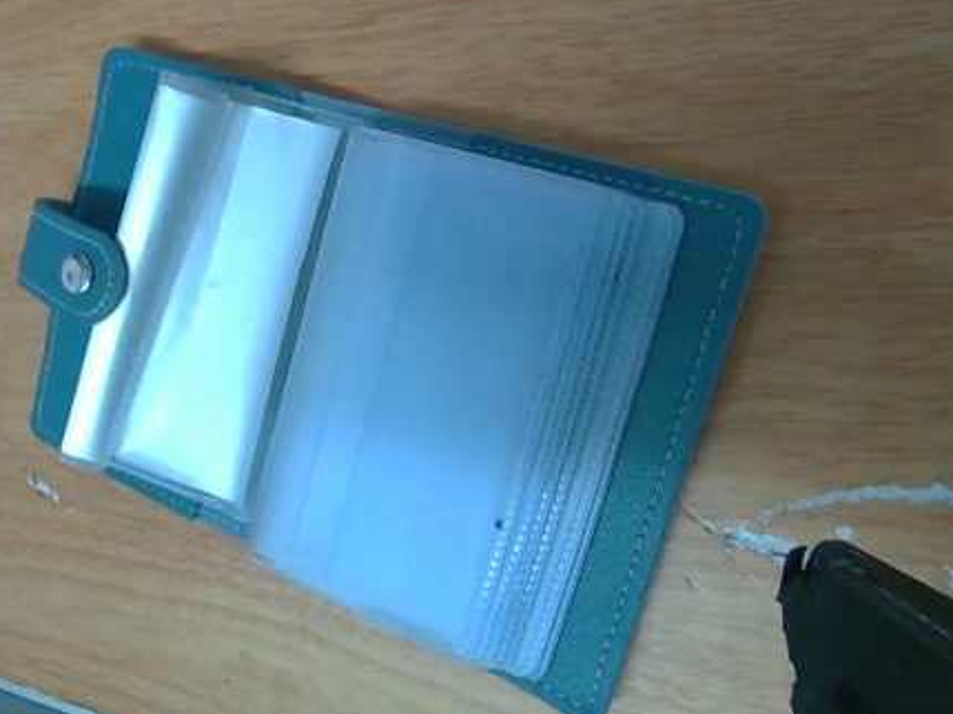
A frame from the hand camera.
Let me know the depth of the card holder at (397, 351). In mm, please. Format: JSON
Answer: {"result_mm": 173}
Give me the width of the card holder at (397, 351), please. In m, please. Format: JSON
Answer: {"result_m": 0.099}
